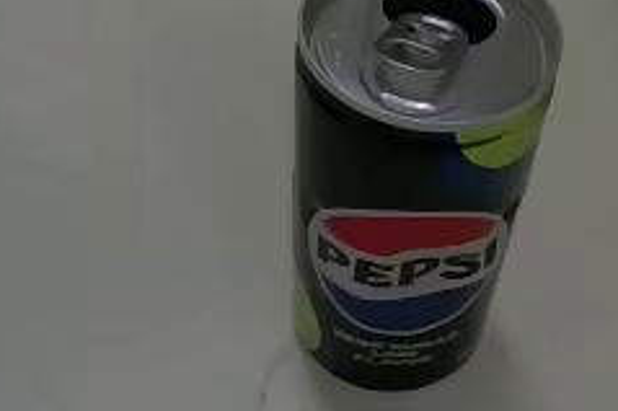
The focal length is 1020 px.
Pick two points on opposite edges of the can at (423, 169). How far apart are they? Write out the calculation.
Actual size ≈ 4.8 cm
Edges: (295, 163), (527, 174)
Apparent size = √((527 − 295)² + (174 − 163)²) = 232 px
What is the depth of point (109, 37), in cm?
33.3
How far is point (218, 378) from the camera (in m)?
0.258
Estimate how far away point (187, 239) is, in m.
0.284
